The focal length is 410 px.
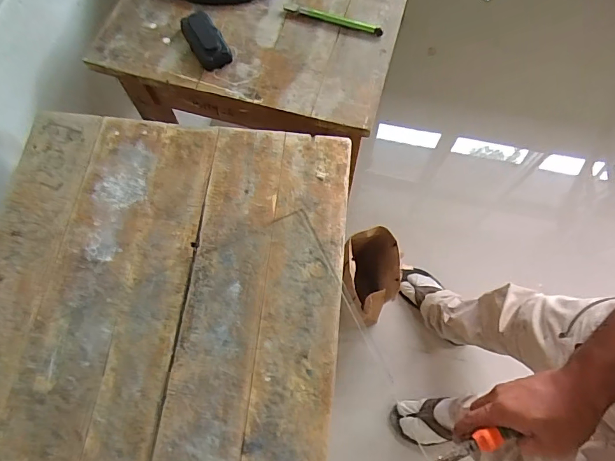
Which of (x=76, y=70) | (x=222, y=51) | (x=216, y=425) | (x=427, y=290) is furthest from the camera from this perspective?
(x=427, y=290)

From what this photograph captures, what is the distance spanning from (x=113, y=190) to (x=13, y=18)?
1.071ft

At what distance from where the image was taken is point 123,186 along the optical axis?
0.573m

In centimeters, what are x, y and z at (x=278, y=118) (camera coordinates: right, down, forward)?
(-4.7, -18.2, 67.0)

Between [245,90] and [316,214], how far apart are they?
0.254m

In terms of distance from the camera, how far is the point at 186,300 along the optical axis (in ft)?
1.696

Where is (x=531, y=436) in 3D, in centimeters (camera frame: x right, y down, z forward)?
(23.3, 21.4, 42.2)

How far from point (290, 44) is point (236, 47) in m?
0.091

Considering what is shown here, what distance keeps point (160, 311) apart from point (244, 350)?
0.116 m

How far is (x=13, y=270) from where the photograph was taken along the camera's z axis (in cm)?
52.9

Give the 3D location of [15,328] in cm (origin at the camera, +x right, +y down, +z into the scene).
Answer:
(-35.6, 12.0, 50.4)

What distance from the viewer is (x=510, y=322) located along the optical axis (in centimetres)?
80.6

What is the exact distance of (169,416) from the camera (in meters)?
0.466

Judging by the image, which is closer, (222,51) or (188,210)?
(188,210)

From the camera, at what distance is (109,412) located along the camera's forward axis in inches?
18.39

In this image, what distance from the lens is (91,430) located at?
461 mm

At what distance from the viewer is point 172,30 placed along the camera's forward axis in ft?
2.297

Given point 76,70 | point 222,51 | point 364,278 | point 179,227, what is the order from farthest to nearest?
point 364,278
point 76,70
point 222,51
point 179,227

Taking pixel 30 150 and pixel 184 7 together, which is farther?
pixel 184 7

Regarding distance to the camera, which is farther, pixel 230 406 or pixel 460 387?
pixel 460 387

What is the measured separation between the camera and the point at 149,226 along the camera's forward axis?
0.551 meters

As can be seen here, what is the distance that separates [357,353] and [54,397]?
2.840 feet

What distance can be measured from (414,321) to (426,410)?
0.244 metres
